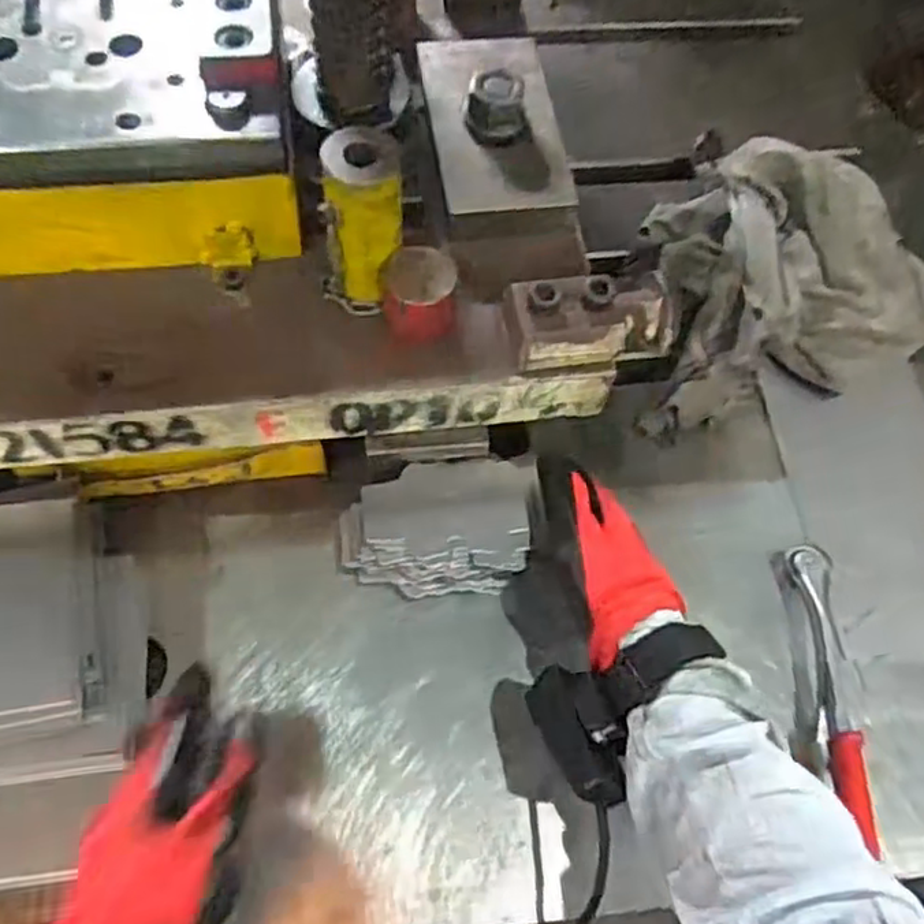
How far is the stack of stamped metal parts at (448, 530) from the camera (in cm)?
51.5
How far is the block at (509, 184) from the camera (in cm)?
52.2
